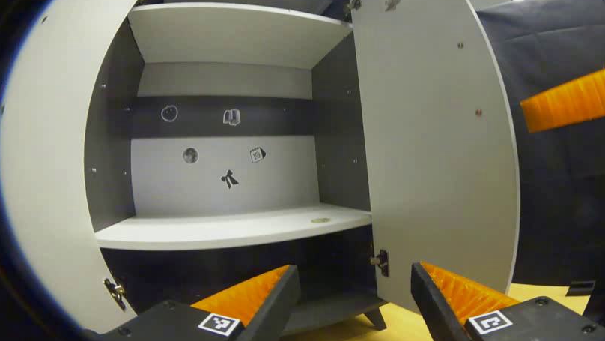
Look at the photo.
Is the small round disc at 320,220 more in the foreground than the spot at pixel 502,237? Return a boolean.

false

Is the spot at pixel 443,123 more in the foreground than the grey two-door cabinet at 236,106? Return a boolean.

true

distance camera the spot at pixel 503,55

roughly 70.9 cm

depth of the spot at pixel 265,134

roughly 63.3 cm

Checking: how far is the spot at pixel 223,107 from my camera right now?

roughly 59.8 cm

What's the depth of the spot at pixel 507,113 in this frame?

roughly 16.9 cm

